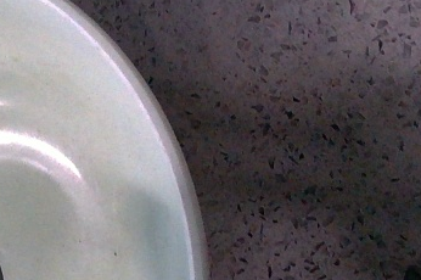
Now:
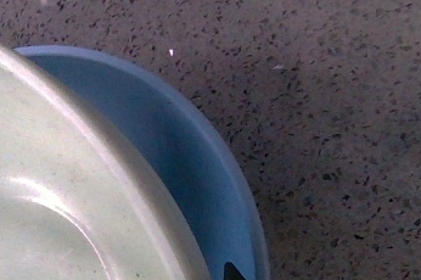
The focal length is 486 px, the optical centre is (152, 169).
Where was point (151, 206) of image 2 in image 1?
moved
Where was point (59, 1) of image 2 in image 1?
out of view
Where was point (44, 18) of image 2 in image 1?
out of view
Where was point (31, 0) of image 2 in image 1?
out of view
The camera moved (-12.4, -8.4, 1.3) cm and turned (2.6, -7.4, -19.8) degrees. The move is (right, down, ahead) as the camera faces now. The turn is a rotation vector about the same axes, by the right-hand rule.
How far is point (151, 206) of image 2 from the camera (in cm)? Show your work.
In image 1: it moved, so can't triangulate
Estimated depth ~ 7.0 cm
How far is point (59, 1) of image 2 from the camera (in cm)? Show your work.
In image 1: out of view, so can't triangulate
Estimated depth ~ 21.2 cm
